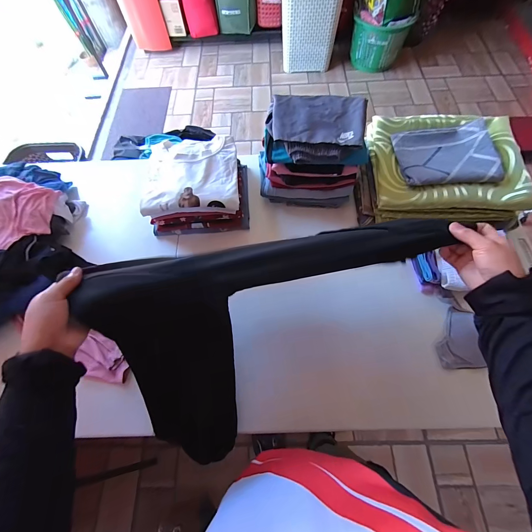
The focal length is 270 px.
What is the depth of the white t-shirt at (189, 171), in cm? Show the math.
Edges: (140, 201), (239, 201)
True size ~ 24.7 cm
Size in the image = 239 - 140 = 99 px
Depth = focal length * true size / size in the image = 270 * 24.7 / 99 = 67.4 cm
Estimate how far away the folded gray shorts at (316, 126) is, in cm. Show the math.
Edges: (264, 130), (365, 130)
True size ~ 22.5 cm
Size in the image = 365 - 264 = 101 px
Depth = focal length * true size / size in the image = 270 * 22.5 / 101 = 60.1 cm
